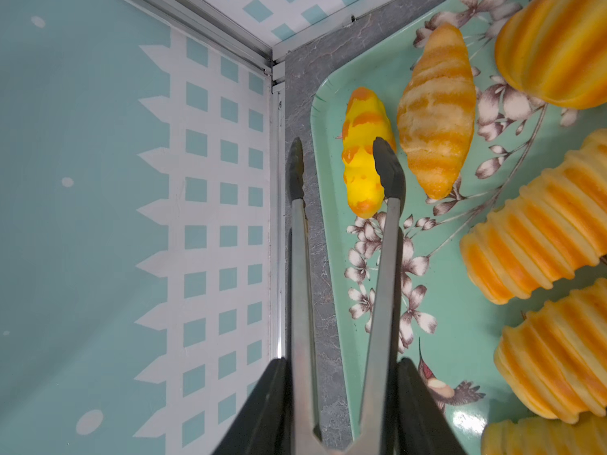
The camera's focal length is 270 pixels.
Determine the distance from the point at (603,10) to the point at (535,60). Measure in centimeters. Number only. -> 4
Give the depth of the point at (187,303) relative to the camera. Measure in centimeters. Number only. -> 39
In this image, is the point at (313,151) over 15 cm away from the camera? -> Yes
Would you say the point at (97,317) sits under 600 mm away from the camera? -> Yes
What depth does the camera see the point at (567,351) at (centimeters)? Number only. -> 16
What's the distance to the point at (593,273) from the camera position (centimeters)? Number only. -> 17
